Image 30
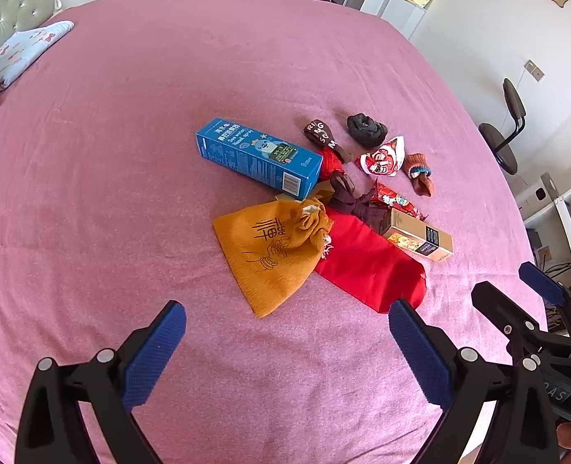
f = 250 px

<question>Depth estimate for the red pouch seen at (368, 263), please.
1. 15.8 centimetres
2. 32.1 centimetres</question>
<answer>2</answer>
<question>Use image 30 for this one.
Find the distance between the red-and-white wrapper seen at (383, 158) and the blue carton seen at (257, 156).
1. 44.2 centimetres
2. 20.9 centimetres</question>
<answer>2</answer>
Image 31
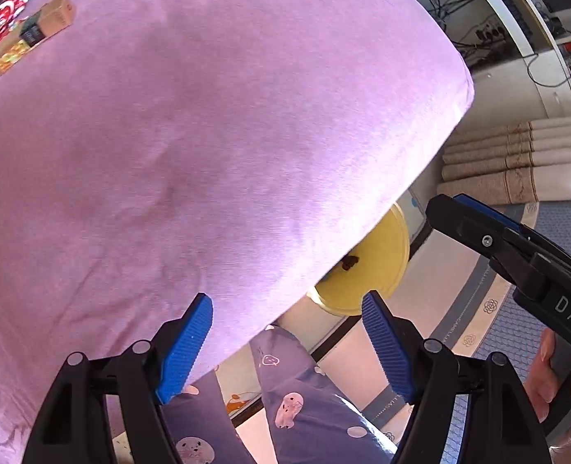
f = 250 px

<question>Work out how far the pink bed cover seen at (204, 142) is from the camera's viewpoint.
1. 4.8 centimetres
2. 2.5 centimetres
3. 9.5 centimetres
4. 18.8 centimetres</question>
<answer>4</answer>
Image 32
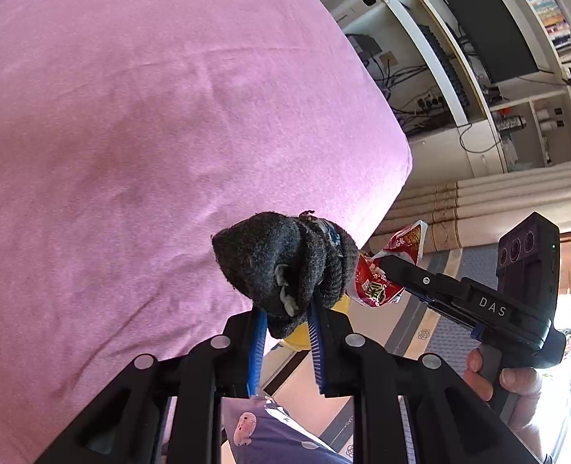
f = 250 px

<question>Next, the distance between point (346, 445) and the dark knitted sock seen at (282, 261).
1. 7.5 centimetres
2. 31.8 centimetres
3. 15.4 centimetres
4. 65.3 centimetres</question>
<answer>4</answer>
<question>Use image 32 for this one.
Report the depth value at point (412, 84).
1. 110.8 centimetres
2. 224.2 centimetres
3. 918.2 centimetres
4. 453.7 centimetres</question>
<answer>1</answer>
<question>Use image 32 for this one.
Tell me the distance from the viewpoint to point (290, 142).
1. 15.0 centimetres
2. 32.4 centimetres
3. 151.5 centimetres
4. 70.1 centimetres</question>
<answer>2</answer>
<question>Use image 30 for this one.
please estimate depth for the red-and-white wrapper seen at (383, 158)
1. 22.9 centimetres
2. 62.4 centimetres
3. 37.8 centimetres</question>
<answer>3</answer>
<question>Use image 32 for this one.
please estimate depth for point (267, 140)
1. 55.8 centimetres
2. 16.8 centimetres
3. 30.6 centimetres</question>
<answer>3</answer>
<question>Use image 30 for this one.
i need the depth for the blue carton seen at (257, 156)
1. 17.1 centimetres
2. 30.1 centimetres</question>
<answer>2</answer>
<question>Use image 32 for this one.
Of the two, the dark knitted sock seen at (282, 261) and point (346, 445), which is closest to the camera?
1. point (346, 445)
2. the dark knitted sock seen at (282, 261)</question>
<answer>2</answer>
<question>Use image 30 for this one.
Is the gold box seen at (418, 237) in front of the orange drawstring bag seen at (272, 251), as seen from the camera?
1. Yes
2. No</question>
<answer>2</answer>
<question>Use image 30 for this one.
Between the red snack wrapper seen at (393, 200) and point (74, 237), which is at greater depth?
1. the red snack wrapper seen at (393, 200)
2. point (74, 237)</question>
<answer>1</answer>
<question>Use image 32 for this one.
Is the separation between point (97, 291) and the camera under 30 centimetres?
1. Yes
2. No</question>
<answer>1</answer>
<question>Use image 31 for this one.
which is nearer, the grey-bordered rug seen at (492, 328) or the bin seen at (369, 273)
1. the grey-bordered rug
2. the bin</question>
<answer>1</answer>
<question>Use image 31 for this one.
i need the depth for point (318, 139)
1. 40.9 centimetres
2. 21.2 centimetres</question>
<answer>2</answer>
